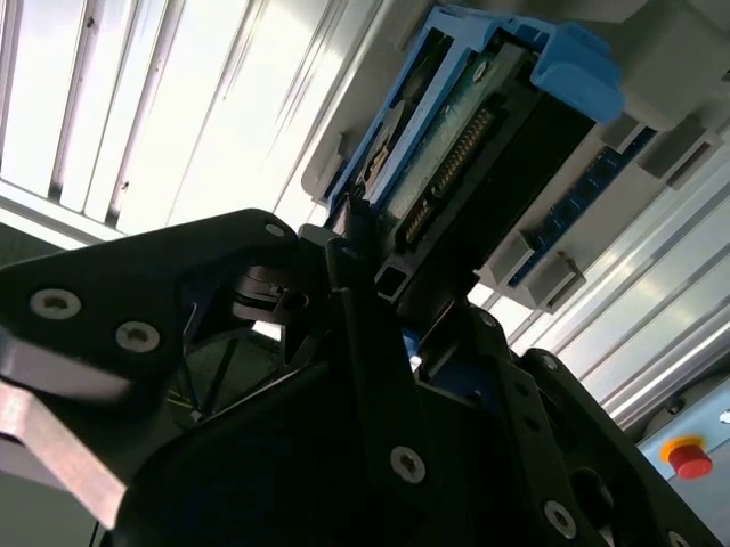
Point 671,225 to point 224,442, how far?
A) 0.715 m B) 0.354 m C) 0.175 m
=> B) 0.354 m
Point 74,244 nearer to the lens than point 103,78?
A) Yes B) No
=> B) No
Say the depth of point 671,225.
A) 1.242 m B) 0.629 m C) 2.455 m D) 0.318 m
=> D) 0.318 m
What depth does the camera see point 224,442 at?
A) 0.008 m B) 0.063 m C) 0.015 m D) 0.031 m
=> B) 0.063 m
Tell me if point 695,226 is beyond 0.68 m from the camera.
A) Yes B) No
=> B) No
Given point 114,29 and point 75,174, return the one closer to the camera.
A) point 114,29 B) point 75,174
=> A) point 114,29
For the log: distance between point 75,174 and point 103,78?
A) 0.114 m B) 0.073 m
=> B) 0.073 m
